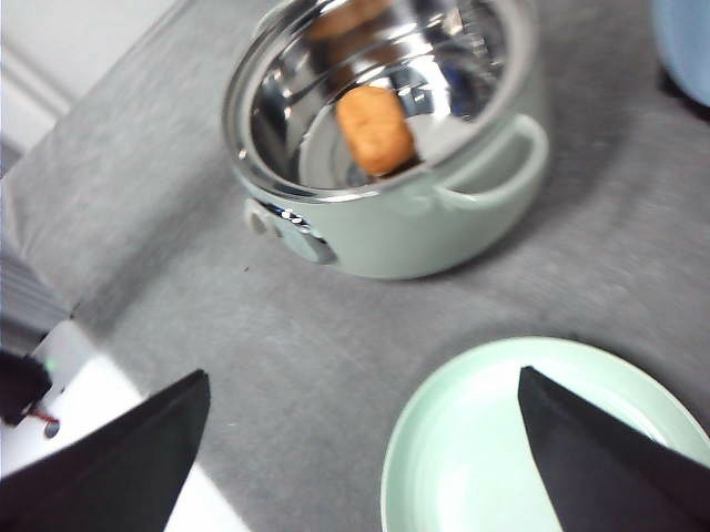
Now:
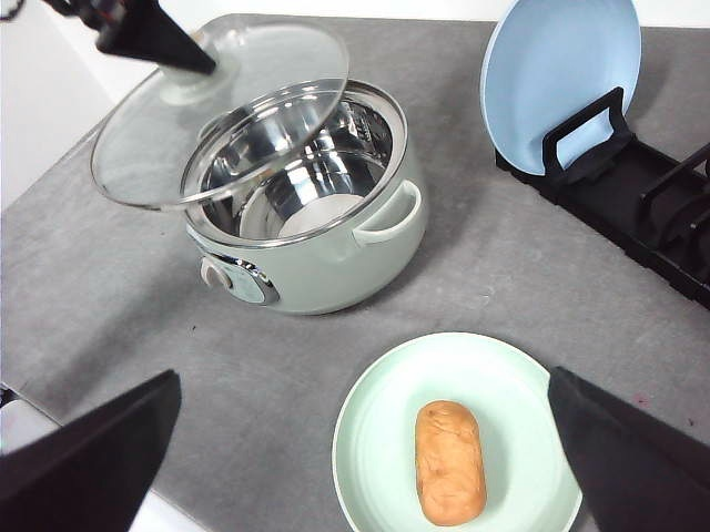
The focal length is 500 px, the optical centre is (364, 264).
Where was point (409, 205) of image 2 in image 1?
[523, 154]
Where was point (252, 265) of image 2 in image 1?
[302, 220]
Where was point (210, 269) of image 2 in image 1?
[254, 216]
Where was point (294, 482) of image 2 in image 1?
[337, 486]
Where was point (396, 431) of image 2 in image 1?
[468, 454]
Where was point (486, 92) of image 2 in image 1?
out of view
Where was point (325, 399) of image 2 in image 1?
[384, 389]
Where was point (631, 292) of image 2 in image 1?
out of view
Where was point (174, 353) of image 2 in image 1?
[223, 296]
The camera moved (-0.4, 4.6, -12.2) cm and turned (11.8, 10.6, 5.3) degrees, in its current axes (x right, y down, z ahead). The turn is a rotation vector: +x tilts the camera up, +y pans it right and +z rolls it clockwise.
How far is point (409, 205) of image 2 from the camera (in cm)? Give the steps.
Match in image 1: (523, 154)
Lens distortion: small
With the camera's turn undone = (523, 154) rotated by (-11.8, -10.6, -5.3) degrees = (418, 252)
Parallax in y = 252 - 205 = 47 px
Pixels from centre = 252 - 264 = -12 px
Depth = (focal length * move down - pixels from centre * move ahead) / parallax = (500 * 4.6 - (-12) * (-12.2)) / 47 = (2300 - 146.4) / 47 = 2153.6 / 47 = 45.8 cm
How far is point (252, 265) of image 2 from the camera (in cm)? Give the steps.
Match in image 1: (302, 220)
Lens distortion: small
With the camera's turn undone = (302, 220) rotated by (-11.8, -10.6, -5.3) degrees = (205, 335)
Parallax in y = 335 - 265 = 70 px
Pixels from centre = 335 - 264 = 71 px
Depth = (focal length * move down - pixels from centre * move ahead) / parallax = (500 * 4.6 - 71 * (-12.2)) / 70 = (2300 - (-866.2)) / 70 = 3166.2 / 70 = 45.2 cm
